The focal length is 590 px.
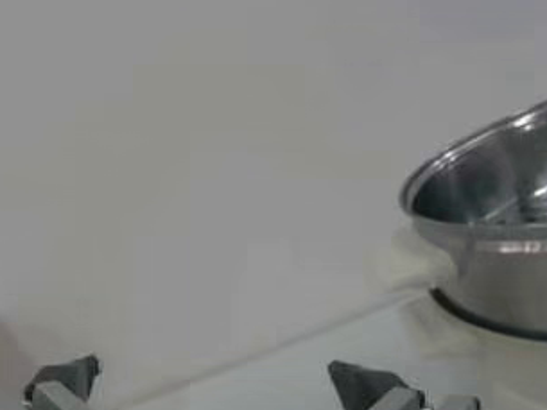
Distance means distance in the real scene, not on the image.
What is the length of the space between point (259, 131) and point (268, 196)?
8.2cm

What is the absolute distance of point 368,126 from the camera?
74.4 centimetres

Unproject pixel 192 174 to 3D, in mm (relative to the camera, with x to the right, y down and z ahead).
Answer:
(-103, -38, 740)

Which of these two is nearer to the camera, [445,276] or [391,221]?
[445,276]

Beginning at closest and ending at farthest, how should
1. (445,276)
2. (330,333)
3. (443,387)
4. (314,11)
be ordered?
(445,276)
(443,387)
(314,11)
(330,333)

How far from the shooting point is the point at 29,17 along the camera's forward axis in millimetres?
683

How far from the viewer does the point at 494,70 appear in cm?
74.1

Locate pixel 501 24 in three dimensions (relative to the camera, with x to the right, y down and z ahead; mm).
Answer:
(260, -209, 729)

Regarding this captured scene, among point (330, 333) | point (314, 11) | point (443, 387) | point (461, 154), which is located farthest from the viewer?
point (330, 333)

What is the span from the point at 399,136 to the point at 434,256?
0.369 m

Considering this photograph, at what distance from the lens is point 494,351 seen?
1.336 ft

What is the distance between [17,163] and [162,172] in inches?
7.35

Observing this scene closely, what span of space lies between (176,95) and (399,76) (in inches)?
10.52

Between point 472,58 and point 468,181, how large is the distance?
260 millimetres

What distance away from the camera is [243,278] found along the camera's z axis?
0.773 m

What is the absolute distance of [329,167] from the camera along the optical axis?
0.752 metres

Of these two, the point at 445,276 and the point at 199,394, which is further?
the point at 199,394

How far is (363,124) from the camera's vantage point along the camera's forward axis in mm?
743

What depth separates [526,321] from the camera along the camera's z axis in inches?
14.35

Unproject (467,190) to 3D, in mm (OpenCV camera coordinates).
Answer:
(163, -12, 534)

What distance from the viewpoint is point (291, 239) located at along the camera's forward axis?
2.517ft

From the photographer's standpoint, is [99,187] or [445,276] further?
[99,187]

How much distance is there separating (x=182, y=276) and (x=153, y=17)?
1.071 ft
